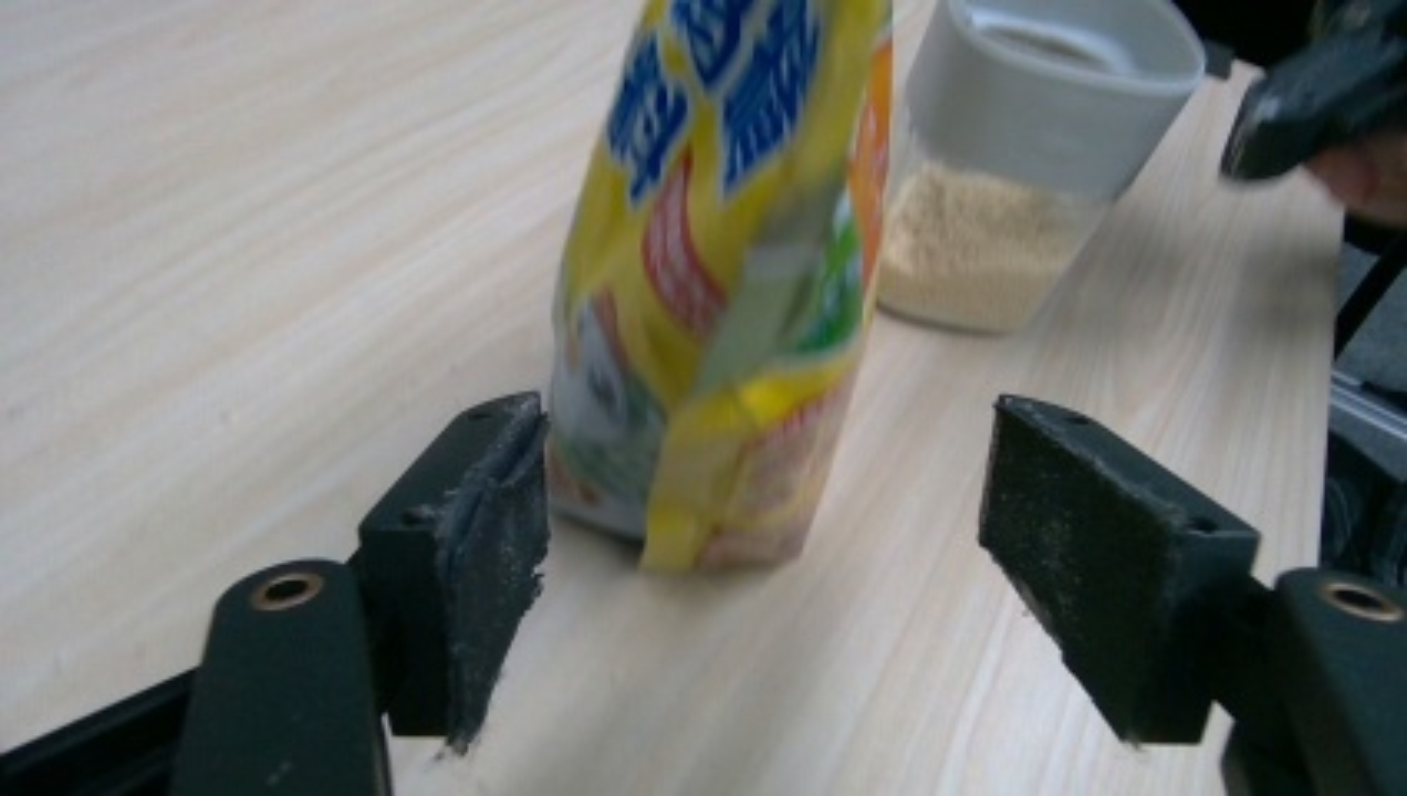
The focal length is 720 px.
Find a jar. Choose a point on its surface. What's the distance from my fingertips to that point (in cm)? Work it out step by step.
Where the fingertips would meet: at (765, 446), depth ≈ 11.4 cm
Jar: at (1030, 150), depth ≈ 21.0 cm
Forward = object depth - fingertip depth = 21.0 - 11.4 = 9.6 cm
Right of the fingertips ≈ 8.6 cm
Down from the fingertips ≈ -8.0 cm
Total distance = √(forward² + right² + down²) = √(9.6² + 8.6² + (-8.0)²) = 15.2 cm
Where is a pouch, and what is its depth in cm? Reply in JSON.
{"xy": [731, 263], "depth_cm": 12.2}
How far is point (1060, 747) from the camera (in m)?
0.185
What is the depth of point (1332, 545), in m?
0.338
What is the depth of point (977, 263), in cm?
25.0
